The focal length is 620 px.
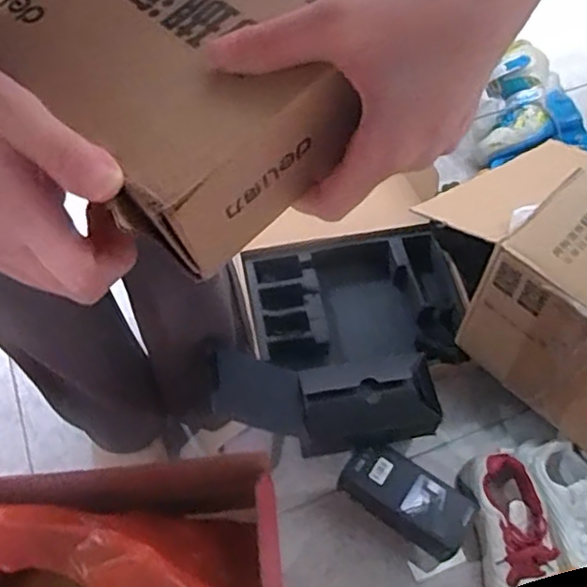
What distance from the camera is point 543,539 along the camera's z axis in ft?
2.669

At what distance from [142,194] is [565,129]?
1.171 metres

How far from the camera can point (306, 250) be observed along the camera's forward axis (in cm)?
107.8

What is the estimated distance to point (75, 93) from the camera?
0.251m

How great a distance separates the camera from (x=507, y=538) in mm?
802

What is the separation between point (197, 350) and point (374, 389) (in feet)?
0.863

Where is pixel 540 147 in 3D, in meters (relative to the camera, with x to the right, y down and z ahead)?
(0.443, -0.261, 1.118)

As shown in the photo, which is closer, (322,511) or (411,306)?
(322,511)

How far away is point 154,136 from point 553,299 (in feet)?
2.178

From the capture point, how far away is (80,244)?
236mm

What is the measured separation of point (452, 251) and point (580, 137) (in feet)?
1.391

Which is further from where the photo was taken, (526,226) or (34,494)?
(526,226)

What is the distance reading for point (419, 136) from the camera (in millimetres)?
240

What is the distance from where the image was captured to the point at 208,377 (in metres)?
0.701

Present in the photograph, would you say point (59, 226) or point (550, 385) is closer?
point (59, 226)

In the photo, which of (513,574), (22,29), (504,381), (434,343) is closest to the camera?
(22,29)

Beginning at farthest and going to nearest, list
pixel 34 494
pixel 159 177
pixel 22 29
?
pixel 34 494 → pixel 22 29 → pixel 159 177

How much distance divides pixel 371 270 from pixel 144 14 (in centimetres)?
84.2

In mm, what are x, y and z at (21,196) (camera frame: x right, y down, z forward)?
(-100, -36, 229)

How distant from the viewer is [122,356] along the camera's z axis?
752 millimetres

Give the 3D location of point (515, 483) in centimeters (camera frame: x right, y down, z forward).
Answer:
(31.3, 26.8, 88.0)

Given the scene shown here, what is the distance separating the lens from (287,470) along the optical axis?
3.075ft

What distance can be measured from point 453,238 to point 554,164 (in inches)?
10.14
